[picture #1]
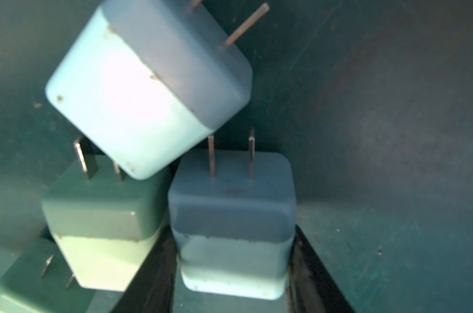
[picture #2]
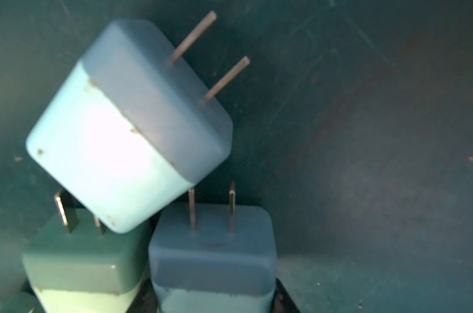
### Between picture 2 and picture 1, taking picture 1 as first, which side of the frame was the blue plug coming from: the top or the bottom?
The top

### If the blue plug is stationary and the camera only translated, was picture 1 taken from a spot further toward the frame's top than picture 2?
No

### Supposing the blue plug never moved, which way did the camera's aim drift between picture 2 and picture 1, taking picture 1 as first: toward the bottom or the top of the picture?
The top

